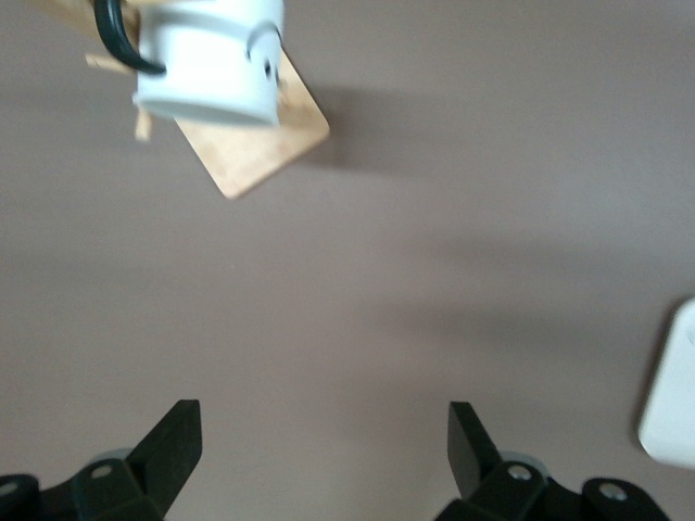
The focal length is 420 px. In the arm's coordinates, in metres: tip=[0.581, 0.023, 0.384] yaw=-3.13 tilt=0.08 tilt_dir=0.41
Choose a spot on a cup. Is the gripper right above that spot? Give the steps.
Cup: pixel (206, 64)
Going straight down, the gripper lands at: (364, 277)
Gap right in the picture ≈ -0.078 m
Gap up in the picture ≈ 0.171 m
Picture right, in the arm's axes = (cos(yaw), sin(yaw)) = (cos(-3.13), sin(-3.13)) = (-1.000, -0.012)
Picture up, in the arm's axes = (-sin(yaw), cos(yaw)) = (0.012, -1.000)
Move = gap right × picture right + gap up × picture up = -0.078 × (-1.000, -0.012) + 0.171 × (0.012, -1.000) = (0.080, -0.170) m
Goal = tip + move = (0.581, 0.023) + (0.080, -0.170) = (0.661, -0.147) m
Distance to move = √(0.080² + (-0.170)²) = 0.188 m
Lined up (within 0.02 m)? 0.188 ≥ 0.02, so no
